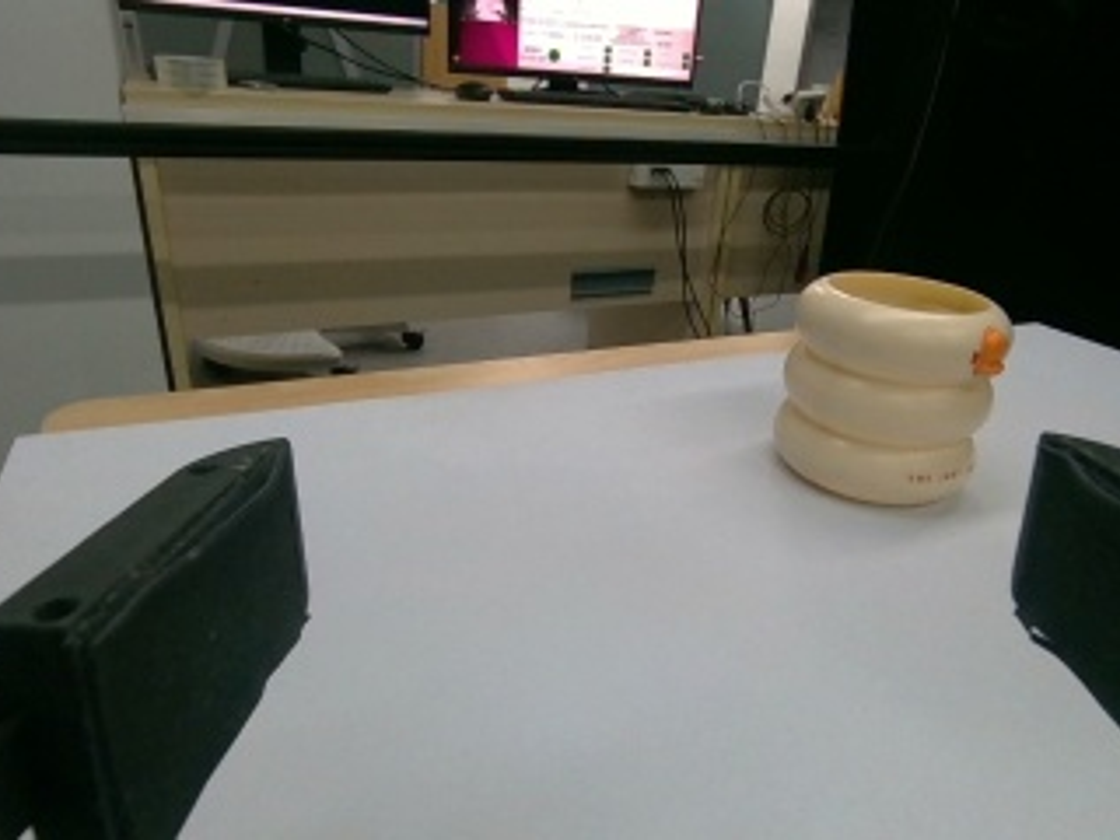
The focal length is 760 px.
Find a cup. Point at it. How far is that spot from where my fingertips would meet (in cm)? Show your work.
Where the fingertips would meet: pixel (643, 470), depth ≈ 11.4 cm
Cup: pixel (894, 362), depth ≈ 34.5 cm
Ahead = object depth − fingertip depth = 34.5 − 11.4 = 23.1 cm
Right of the fingertips ≈ 13.4 cm
Down from the fingertips ≈ -3.4 cm
Distance = √(ahead² + right² + down²) = √(23.1² + 13.4² + (-3.4)²) = 26.9 cm
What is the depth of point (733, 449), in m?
0.433
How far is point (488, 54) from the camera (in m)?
1.716
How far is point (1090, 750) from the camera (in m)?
0.242
